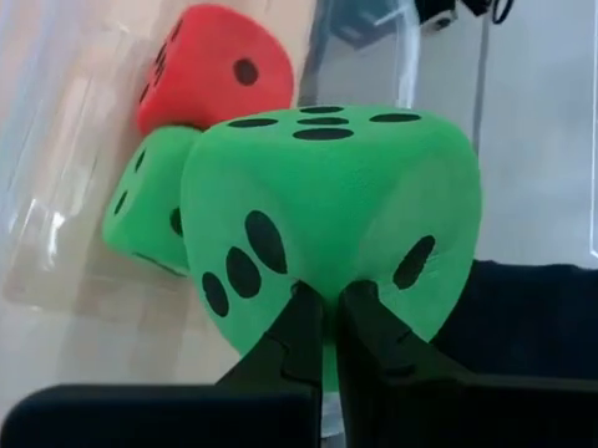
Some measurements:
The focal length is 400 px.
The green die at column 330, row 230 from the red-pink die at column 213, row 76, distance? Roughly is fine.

About 17 centimetres

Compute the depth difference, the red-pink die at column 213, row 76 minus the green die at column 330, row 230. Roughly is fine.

About 14 centimetres

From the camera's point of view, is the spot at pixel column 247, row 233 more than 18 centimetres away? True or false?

False

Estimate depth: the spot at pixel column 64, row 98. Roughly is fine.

About 26 centimetres

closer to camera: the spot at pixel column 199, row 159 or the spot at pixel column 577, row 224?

The spot at pixel column 199, row 159

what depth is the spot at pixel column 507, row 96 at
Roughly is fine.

About 243 centimetres

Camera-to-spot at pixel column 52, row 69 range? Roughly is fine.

About 25 centimetres

